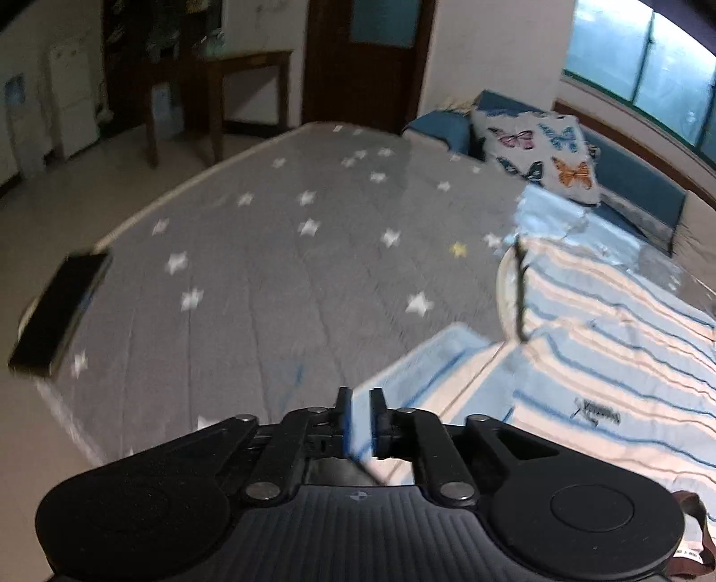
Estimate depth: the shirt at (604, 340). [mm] Close to 283 mm.
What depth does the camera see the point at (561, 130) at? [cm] 121.8 cm from the camera.
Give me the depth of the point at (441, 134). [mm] I'd estimate 1127 mm.
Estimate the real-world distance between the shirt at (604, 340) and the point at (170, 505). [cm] I'd say 37.8 cm.
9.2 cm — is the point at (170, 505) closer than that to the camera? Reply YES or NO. YES
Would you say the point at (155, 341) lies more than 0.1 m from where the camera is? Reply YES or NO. YES
